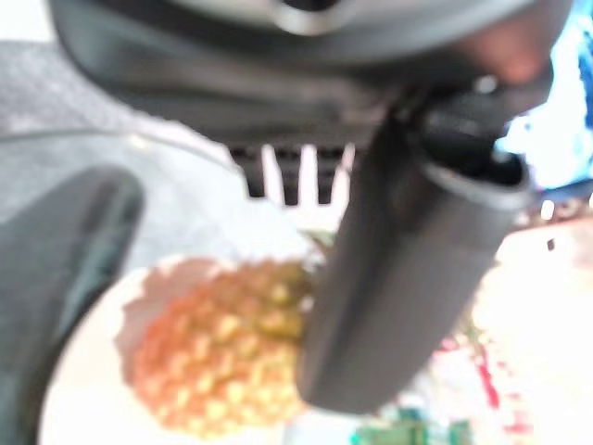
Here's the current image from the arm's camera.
Quick one: depth of the spot at <33, 230>, in millimetres?

Roughly 145 mm.

How far back from the lens is the spot at <302, 362>, in millimetres?

It's 82 mm away.

In this picture, how far from the camera is the spot at <197, 290>, in millimetres?

I'd say 143 mm.

How far is the spot at <140, 327> away from the spot at <197, 290>, in millimetres?

They're about 46 mm apart.

Any idea how far the spot at <352, 183> is from the spot at <33, 230>, in millimetres?

Best guess: 177 mm.

Give the depth of the spot at <435, 106> relative to the camera. (Unit: millimetres)

Roughly 49 mm.

If you measured straight from the spot at <302, 362> to the spot at <254, 209> with a ruler, what would you get, in millimetres?

About 265 mm, straight-line.

The spot at <140, 327> or the spot at <254, 209>, which one's closer?

Looks like the spot at <140, 327>.

